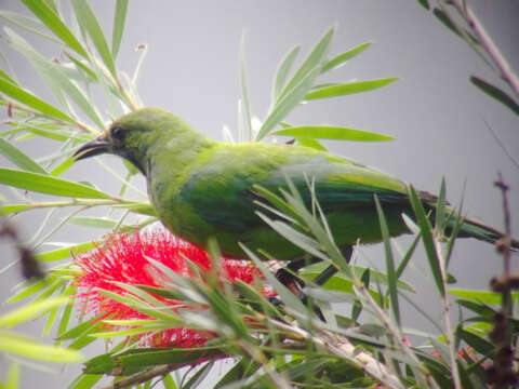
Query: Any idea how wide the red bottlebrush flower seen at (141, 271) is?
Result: 5.3 centimeters
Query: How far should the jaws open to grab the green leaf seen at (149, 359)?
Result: 0.7 centimeters
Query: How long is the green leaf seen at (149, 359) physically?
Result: 5.7 centimeters
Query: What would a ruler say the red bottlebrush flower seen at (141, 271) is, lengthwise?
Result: 9.1 centimeters
